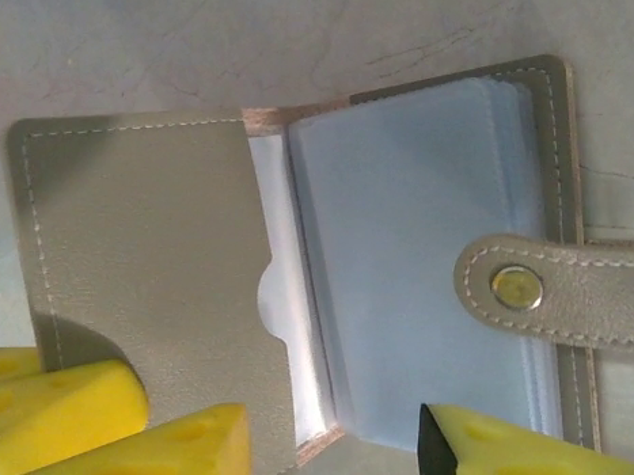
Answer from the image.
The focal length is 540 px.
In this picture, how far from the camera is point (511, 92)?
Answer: Around 0.11 meters
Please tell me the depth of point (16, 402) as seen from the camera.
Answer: Around 0.10 meters
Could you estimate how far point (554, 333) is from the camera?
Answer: Around 0.11 meters
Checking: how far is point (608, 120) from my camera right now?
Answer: Around 0.11 meters
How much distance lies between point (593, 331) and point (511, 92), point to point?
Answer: Around 0.05 meters
